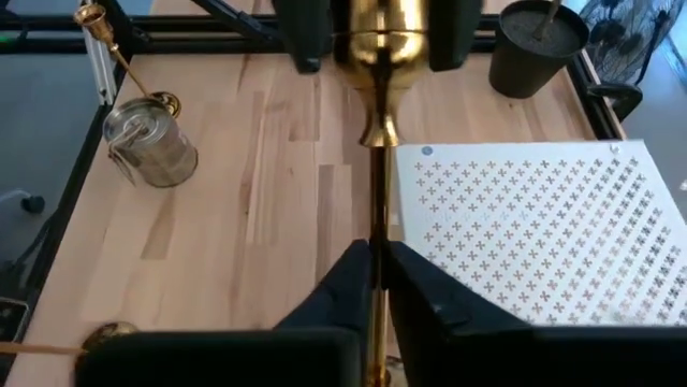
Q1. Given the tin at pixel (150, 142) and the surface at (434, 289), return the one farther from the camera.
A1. tin at pixel (150, 142)

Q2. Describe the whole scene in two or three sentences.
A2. A dark gripper holds a shiny gold-coloured object with a long thin stem above a light wooden tabletop. On the left are a metal canister and another gold-coloured object with a slender stem, while a white panel covered in rows of small cross-shaped marks lies on the right. A black pot-like container stands near the back of the table.

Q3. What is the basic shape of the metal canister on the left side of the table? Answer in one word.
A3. Cylindrical

